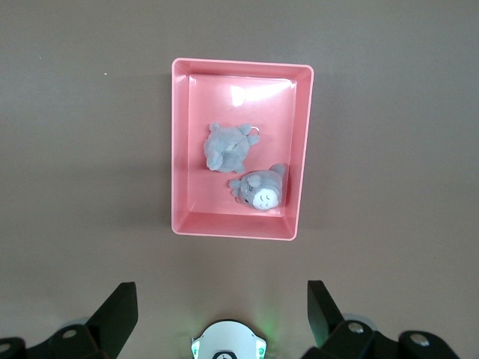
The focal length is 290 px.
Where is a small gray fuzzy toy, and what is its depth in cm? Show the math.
Position in the image: (228, 143)
Edges: (203, 146), (248, 148)
Size in the image = sqrt((248 - 203)^2 + (148 - 146)^2) = 45 px
Physical size: about 8.7 cm
Depth = focal length * physical size / size in the image = 290 * 8.7 / 45 = 56.1 cm
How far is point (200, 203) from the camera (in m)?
0.649
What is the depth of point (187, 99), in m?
0.587
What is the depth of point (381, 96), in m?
0.585
